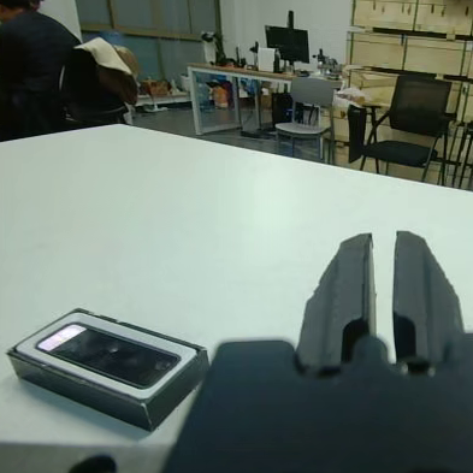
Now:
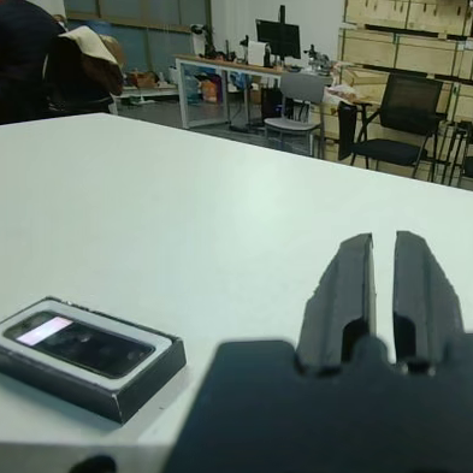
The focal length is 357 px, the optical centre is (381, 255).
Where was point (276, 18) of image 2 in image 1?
[284, 24]
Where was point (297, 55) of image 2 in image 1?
[306, 60]
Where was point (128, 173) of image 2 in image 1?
[146, 184]
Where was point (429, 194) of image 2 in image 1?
[435, 196]
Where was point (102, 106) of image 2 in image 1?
[118, 116]
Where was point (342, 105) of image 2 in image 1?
[351, 108]
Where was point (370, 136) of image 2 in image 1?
[379, 138]
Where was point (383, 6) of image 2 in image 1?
[391, 9]
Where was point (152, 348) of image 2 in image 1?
[178, 358]
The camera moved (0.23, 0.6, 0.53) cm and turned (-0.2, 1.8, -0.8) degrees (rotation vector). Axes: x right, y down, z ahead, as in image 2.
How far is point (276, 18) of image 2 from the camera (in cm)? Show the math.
Same point in image 1: (284, 24)
Lens distortion: small
With the camera's turn undone = (284, 24) rotated by (0.2, -1.8, 0.8) degrees = (275, 19)
Parallax in x = 275 - 276 = -1 px, too small to triangulate
Estimated depth: about 389.3 cm
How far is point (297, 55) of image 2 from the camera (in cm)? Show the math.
Same point in image 1: (306, 60)
Lens distortion: small
With the camera's turn undone = (306, 60) rotated by (0.2, -1.8, 0.8) degrees = (297, 56)
Parallax in y = 56 - 55 = 1 px, too small to triangulate
Estimated depth: about 364.7 cm
